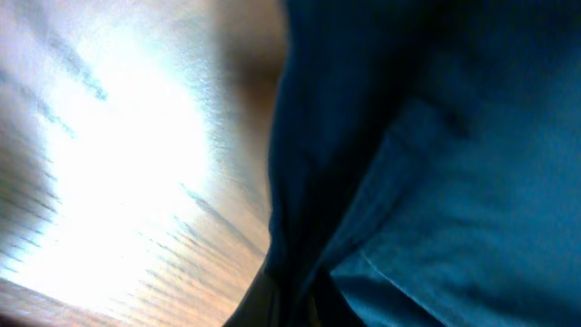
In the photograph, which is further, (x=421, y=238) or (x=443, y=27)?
(x=421, y=238)

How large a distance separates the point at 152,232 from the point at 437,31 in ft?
0.442

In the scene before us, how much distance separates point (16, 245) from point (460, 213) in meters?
0.192

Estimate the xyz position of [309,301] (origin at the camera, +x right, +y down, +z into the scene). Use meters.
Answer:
(0.004, 0.030, 0.065)

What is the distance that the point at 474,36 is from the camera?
10.0cm

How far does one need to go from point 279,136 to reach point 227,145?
0.020 metres

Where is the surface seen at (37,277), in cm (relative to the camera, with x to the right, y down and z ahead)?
(-11.2, 5.0, 12.8)

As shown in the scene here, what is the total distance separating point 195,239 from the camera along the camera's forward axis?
0.133 metres

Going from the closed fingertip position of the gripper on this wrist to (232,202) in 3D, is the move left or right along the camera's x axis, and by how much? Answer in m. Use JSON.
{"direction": "left", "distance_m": 0.024}

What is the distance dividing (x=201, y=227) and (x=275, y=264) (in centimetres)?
6.0

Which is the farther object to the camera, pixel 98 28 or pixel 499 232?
pixel 499 232

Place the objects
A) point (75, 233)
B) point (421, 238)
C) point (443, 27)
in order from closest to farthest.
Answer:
point (443, 27), point (75, 233), point (421, 238)

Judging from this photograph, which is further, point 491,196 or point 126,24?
point 491,196

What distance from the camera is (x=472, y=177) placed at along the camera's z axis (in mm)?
128

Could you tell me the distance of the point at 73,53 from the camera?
3.44 inches

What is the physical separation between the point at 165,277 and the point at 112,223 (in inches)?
1.55

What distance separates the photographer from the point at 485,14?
9.7 centimetres

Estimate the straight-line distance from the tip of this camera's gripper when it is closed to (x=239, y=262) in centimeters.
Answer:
5.8

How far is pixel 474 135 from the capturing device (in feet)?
0.388

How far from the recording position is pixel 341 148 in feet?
0.374

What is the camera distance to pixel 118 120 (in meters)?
0.100

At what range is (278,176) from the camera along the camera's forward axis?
11.7 centimetres

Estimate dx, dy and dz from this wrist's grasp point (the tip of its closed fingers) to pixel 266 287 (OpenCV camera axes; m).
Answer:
(-0.005, -0.005, -0.027)

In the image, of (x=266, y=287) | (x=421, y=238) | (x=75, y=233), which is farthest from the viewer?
(x=421, y=238)

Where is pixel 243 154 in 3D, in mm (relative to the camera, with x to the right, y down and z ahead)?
(-19, -4, 116)

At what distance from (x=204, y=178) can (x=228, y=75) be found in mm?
42

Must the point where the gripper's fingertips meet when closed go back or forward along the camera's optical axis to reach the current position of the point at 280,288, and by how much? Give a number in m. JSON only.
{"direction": "back", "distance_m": 0.023}
